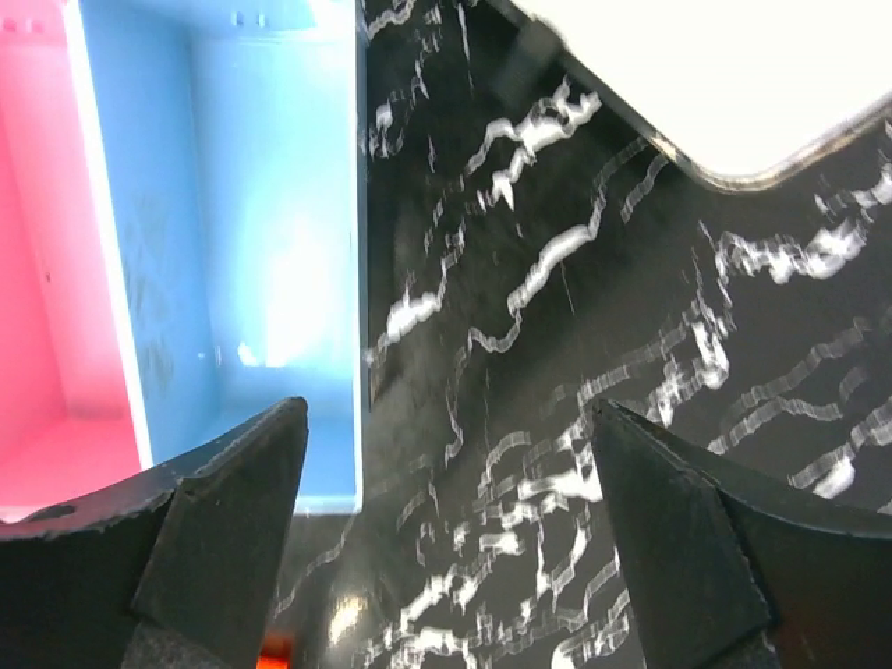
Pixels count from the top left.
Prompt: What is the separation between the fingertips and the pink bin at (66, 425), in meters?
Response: roughly 0.201 meters

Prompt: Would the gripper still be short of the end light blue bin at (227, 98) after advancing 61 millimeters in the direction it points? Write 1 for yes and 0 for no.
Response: 1

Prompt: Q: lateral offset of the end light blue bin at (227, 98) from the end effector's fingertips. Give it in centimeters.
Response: left 8.6 centimeters

